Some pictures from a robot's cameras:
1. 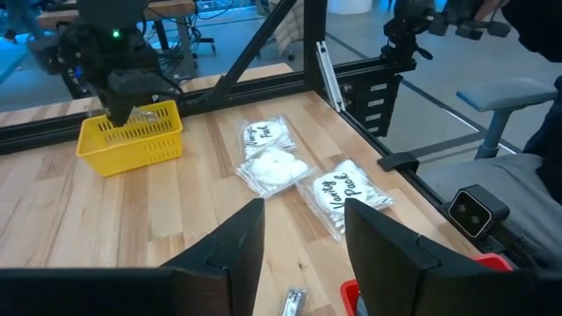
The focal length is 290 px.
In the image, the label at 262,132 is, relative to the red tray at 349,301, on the left.
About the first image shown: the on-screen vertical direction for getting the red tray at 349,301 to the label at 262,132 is up
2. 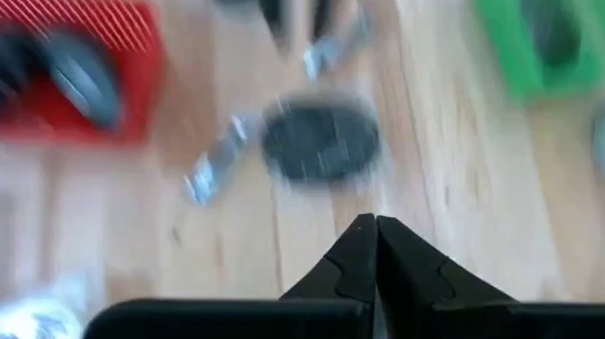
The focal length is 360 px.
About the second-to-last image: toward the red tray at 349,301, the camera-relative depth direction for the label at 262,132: closer
